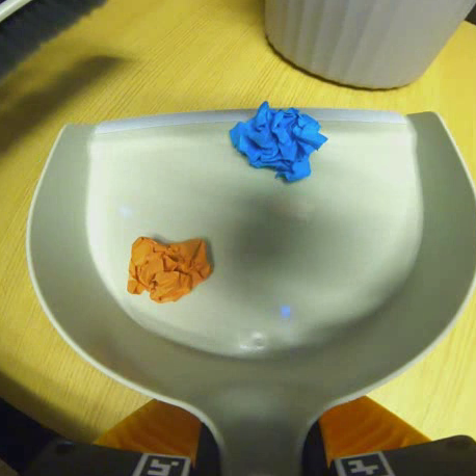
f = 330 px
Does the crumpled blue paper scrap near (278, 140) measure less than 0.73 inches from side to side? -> no
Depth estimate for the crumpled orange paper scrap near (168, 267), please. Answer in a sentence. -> The distance from the camera to the crumpled orange paper scrap near (168, 267) comes out to 6.3 inches.
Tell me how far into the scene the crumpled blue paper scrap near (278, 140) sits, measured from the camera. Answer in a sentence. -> Looking through the camera, the crumpled blue paper scrap near (278, 140) is about 6.7 inches away.
